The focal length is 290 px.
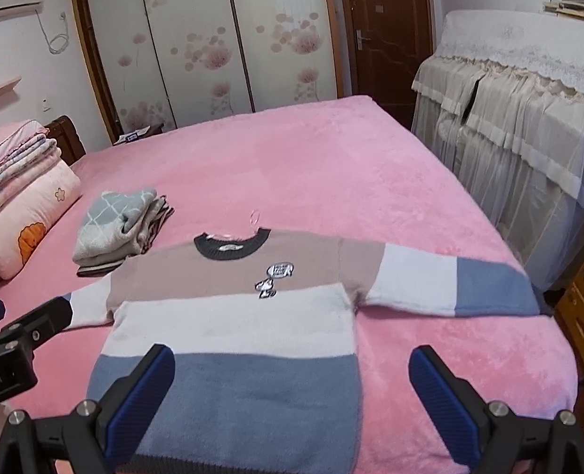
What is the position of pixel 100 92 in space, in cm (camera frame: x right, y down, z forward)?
(-173.4, -137.6, 196.6)

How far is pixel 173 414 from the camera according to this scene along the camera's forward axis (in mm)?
319

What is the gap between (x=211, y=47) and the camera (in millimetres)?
1864

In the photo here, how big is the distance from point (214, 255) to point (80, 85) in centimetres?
242.5

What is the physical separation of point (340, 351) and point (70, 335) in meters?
0.557

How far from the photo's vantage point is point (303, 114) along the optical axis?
1400 millimetres

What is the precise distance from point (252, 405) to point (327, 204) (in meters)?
0.474

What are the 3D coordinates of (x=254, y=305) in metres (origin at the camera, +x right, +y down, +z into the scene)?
(-0.063, 0.113, 0.465)

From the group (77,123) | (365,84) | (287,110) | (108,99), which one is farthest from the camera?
(365,84)

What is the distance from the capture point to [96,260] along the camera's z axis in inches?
24.39

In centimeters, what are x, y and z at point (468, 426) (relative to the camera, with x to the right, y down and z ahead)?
(5.3, 5.5, 6.0)

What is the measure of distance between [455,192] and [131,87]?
2.594 meters

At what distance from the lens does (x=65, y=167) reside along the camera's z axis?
1.000 meters

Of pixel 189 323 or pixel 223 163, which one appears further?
pixel 223 163

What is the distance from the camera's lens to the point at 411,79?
2.517 meters

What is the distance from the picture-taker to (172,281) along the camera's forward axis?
536mm

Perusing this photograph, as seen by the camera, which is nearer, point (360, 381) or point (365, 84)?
point (360, 381)

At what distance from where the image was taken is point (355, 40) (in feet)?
7.549

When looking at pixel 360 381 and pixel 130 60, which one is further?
pixel 130 60

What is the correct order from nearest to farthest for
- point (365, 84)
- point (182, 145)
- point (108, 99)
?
point (182, 145), point (108, 99), point (365, 84)

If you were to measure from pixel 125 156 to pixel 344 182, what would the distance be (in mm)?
1373

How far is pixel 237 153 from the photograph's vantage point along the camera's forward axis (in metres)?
1.076

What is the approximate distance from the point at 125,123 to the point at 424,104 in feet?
8.288
